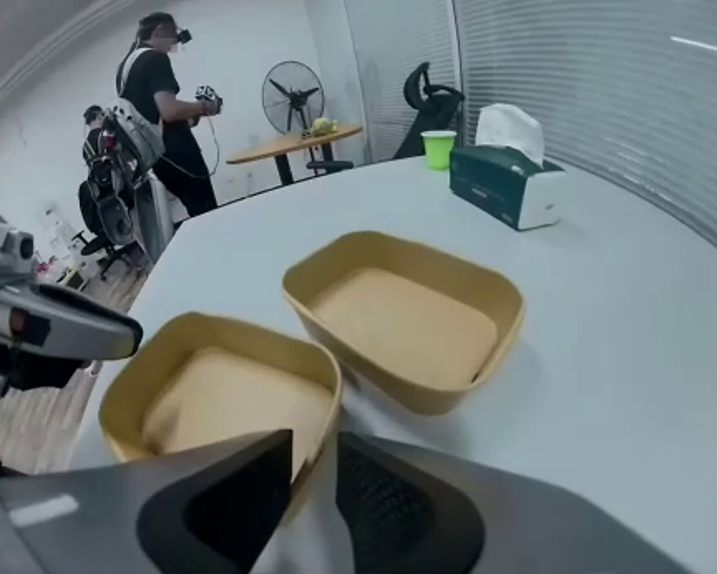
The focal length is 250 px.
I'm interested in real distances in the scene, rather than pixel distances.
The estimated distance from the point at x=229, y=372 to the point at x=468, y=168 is 39.5 cm.
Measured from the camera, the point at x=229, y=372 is 16.1 cm away.
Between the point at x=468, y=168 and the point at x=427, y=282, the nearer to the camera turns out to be the point at x=427, y=282.
